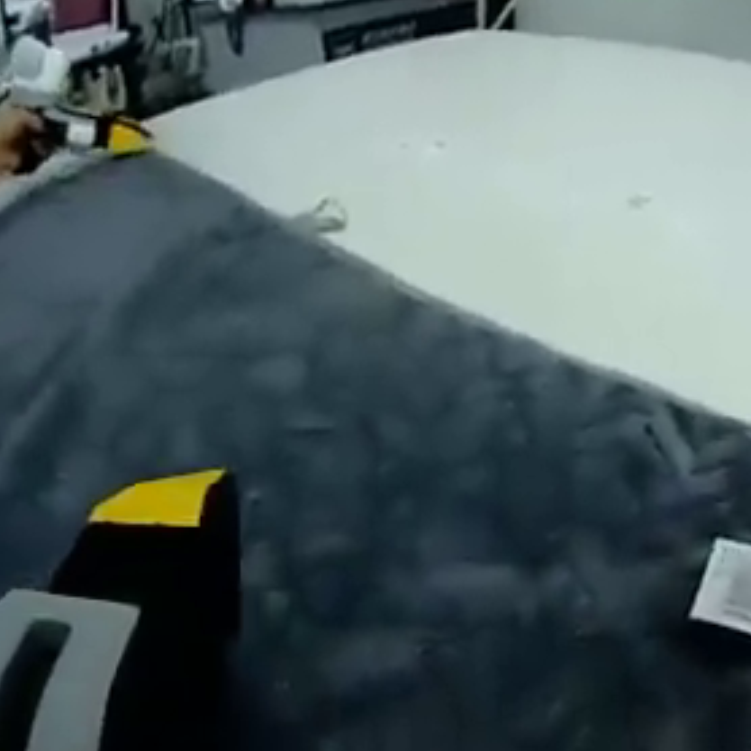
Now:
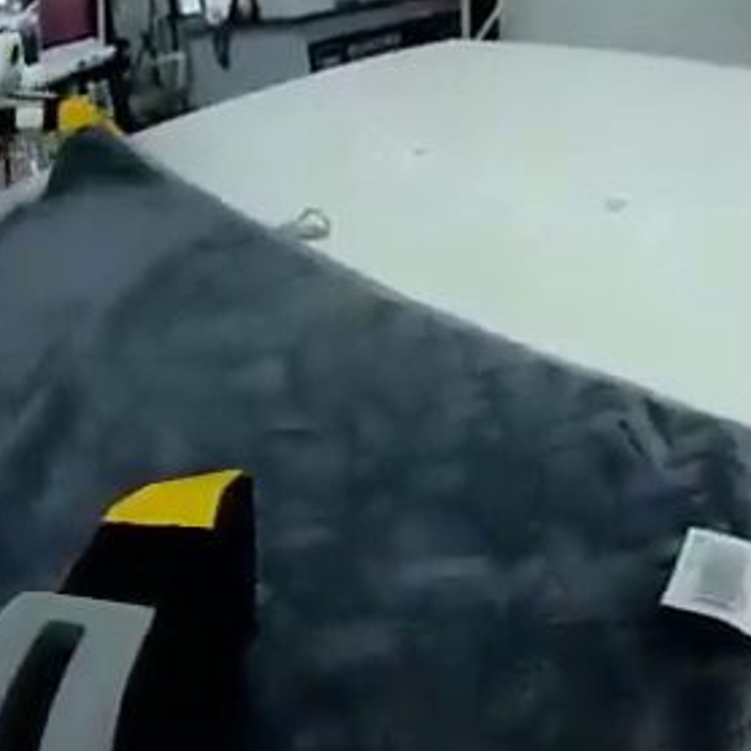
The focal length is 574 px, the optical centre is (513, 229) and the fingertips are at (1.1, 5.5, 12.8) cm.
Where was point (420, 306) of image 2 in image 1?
[442, 303]
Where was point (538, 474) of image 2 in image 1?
[563, 478]
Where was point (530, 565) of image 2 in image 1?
[556, 574]
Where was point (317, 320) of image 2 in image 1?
[335, 315]
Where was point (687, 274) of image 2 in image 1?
[708, 274]
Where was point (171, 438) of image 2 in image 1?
[184, 435]
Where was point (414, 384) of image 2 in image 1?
[436, 384]
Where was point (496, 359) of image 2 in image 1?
[521, 359]
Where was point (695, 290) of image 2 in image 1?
[717, 290]
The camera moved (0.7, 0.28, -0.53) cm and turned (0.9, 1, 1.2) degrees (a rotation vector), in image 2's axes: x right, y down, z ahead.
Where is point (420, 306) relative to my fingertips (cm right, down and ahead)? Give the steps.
In image 1: (442, 303)
Lens distortion: too large to triangulate
Estimated depth ≈ 29.2 cm
Right of the camera = (x - centre x) * depth / focal length = (420 - 513) * 29.2 / 574 = -4.7 cm
Down from the camera = (y - centre y) * depth / focal length = (306 - 229) * 29.2 / 574 = 3.9 cm
From the fingertips = (right, down, depth) - fingertips = (-4.7, 3.9, 29.2) - (1.1, 5.5, 12.8) = (-5.8, -1.6, 16.4) cm
Is that point where the fingertips would close? no
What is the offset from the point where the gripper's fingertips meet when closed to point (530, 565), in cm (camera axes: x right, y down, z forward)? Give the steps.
In image 1: (556, 574)
Lens distortion: too large to triangulate
Estimated depth ≈ 15.2 cm
Right of the camera ≈ 0.5 cm
Down from the camera ≈ 10.1 cm
From the fingertips = (right, down, depth) - fingertips = (0.5, 10.1, 15.2) - (1.1, 5.5, 12.8) = (-0.6, 4.6, 2.4) cm
Is that point where the fingertips would close? no
